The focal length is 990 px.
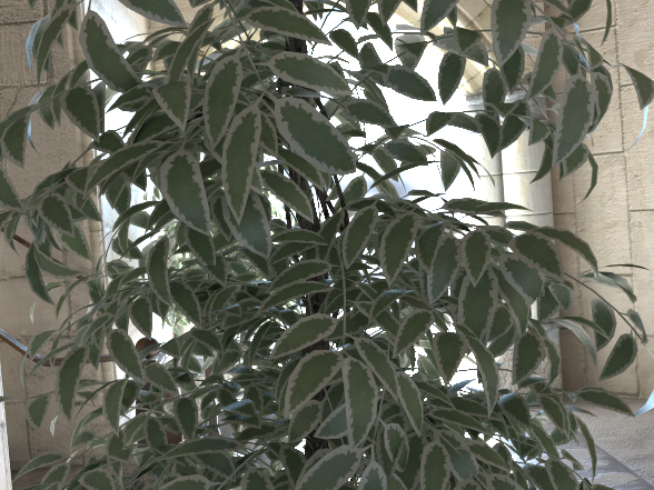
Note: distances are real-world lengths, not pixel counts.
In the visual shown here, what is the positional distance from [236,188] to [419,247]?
18cm

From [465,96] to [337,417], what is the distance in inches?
190

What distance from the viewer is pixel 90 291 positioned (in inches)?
47.2

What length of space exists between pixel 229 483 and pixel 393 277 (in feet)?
1.33

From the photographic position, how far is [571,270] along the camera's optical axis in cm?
559

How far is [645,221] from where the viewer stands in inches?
208

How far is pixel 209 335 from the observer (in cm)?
92

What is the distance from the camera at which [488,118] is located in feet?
3.20

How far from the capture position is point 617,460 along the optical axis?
424 centimetres

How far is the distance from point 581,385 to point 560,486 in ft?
15.9

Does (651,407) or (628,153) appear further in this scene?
(628,153)

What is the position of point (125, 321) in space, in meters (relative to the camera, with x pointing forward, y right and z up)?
(1.13, -0.23, -0.09)

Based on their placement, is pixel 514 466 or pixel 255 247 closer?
pixel 255 247

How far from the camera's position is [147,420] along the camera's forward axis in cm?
95

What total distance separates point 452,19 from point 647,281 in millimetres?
4684

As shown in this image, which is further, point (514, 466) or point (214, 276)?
point (514, 466)

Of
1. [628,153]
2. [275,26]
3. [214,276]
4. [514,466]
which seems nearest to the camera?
[275,26]

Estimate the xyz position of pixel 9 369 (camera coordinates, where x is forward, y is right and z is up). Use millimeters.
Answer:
(3217, -1036, -406)

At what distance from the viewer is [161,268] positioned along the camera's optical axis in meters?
0.86

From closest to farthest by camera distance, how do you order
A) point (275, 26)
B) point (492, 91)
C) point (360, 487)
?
point (275, 26), point (360, 487), point (492, 91)

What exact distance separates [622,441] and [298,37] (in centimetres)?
420

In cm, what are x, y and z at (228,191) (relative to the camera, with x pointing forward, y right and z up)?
(71, -7, 4)

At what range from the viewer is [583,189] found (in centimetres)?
550
